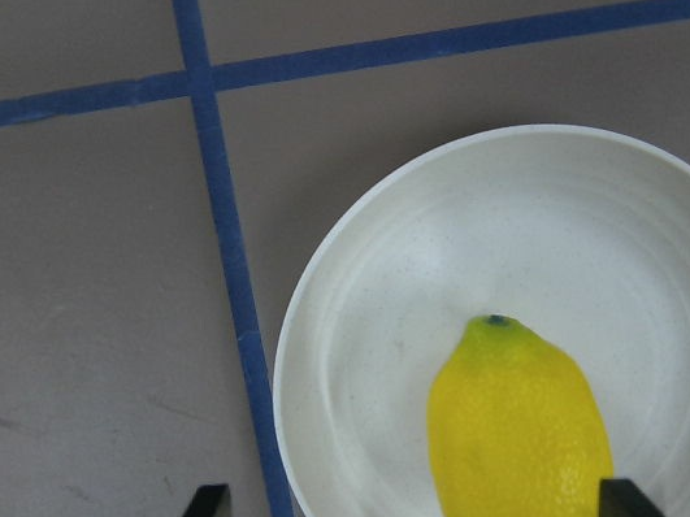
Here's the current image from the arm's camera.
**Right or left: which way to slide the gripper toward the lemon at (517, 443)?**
Right

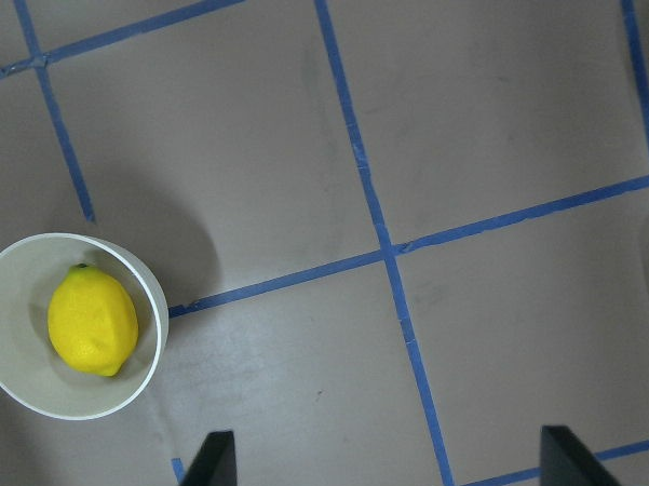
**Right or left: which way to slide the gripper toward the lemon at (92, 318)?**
Left

